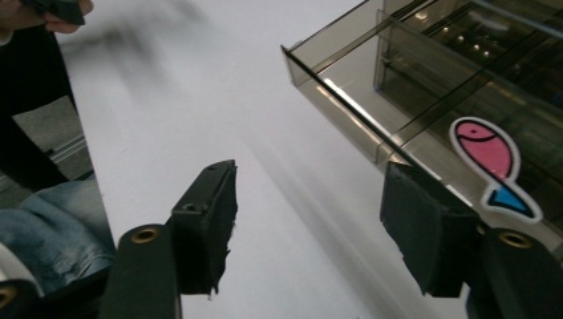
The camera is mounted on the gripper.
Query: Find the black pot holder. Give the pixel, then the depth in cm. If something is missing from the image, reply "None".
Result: None
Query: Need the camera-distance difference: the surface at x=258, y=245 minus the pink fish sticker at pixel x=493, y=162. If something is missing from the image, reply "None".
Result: Along the depth axis, the surface at x=258, y=245 lies beyond the pink fish sticker at pixel x=493, y=162 by 8.2 centimeters.
